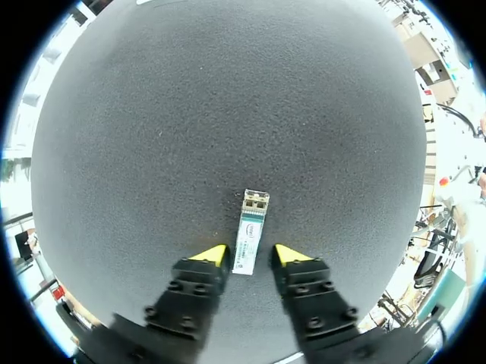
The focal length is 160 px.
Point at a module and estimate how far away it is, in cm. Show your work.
Position in the image: (250, 227)
Opposite edges: (237, 230), (261, 235)
Apparent size = √((261 - 237)² + (235 - 230)²) = 25 px
Actual size ≈ 1.4 cm
Distance = focal length · actual size / apparent size = 160 · 1.4 / 25 = 9.0 cm
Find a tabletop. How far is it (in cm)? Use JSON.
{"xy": [228, 106], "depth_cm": 9.1}
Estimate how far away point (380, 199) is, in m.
0.10
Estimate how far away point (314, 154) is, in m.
0.10
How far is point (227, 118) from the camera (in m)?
0.09
